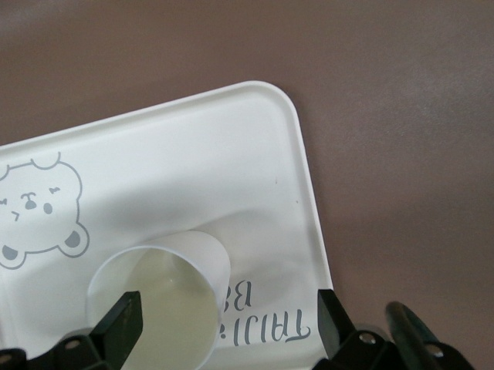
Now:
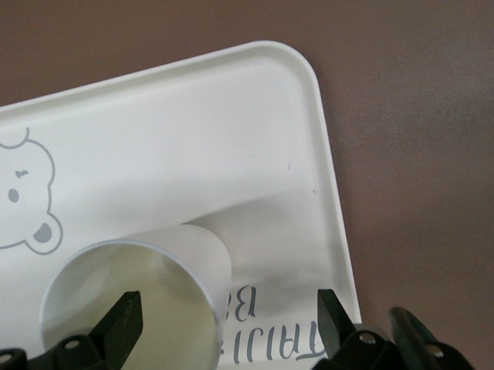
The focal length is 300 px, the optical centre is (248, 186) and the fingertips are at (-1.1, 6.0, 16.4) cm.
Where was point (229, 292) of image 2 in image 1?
[229, 285]
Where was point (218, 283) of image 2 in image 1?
[219, 278]
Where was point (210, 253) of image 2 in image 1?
[212, 254]
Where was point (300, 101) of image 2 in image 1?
[283, 128]
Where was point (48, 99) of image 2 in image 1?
[76, 130]
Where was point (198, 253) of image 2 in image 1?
[203, 254]
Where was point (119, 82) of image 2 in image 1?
[135, 115]
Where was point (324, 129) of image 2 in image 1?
[303, 152]
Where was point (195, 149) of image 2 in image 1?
[198, 168]
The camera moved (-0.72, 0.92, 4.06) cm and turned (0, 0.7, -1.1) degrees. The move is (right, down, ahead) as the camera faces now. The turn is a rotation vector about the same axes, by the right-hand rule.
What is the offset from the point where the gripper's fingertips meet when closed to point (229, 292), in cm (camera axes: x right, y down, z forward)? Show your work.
Same point in image 1: (229, 285)
Lens distortion: small
With the camera's turn undone = (229, 285) rotated by (0, -0.7, 1.1) degrees = (223, 285)
Parallax in y = 285 - 292 = -7 px, too small to triangulate
Estimated depth ≈ 17.7 cm
Right of the camera = (x - centre x) · depth / focal length = (229 - 248) · 17.7 / 300 = -1.1 cm
Down from the camera = (y - centre y) · depth / focal length = (292 - 186) · 17.7 / 300 = 6.3 cm
Offset = (right, down, depth) - fingertips = (-1.1, 6.3, 17.7) - (-1.1, 6.0, 16.4) = (0.0, 0.3, 1.3) cm
Between the fingers? maybe
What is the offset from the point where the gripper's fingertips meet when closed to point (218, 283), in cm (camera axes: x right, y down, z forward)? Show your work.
Same point in image 1: (219, 278)
Lens distortion: small
With the camera's turn undone = (219, 278) rotated by (0, -0.7, 1.1) degrees = (214, 278)
Parallax in y = 278 - 283 = -5 px, too small to triangulate
Estimated depth ≈ 14.5 cm
Right of the camera = (x - centre x) · depth / focal length = (218 - 248) · 14.5 / 300 = -1.4 cm
Down from the camera = (y - centre y) · depth / focal length = (283 - 186) · 14.5 / 300 = 4.7 cm
Offset = (right, down, depth) - fingertips = (-1.4, 4.7, 14.5) - (-1.1, 6.0, 16.4) = (-0.3, -1.3, -1.9) cm
Between the fingers? maybe
